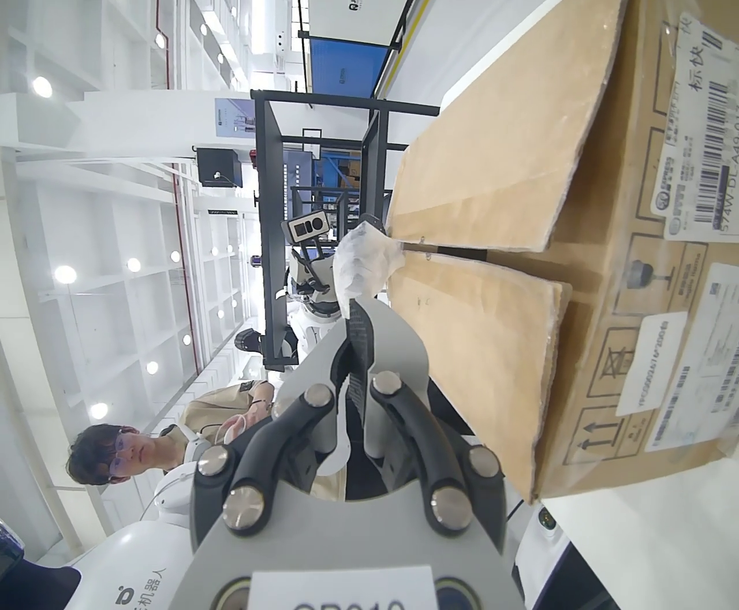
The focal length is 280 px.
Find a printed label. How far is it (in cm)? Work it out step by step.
Location: (396, 587)
Opposite edges: (250, 588), (435, 588)
Apparent span = 435 - 250 = 185 px
Real span: about 3.2 cm
Distance from the camera = focal length * real span / apparent span = 280 * 3.2 / 185 = 4.8 cm
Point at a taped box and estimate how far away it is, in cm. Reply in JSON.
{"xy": [586, 343], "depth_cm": 11.1}
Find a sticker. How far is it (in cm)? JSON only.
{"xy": [660, 333], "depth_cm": 11.3}
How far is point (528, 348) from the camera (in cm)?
12.3
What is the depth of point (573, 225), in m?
0.117
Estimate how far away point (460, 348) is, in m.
0.194
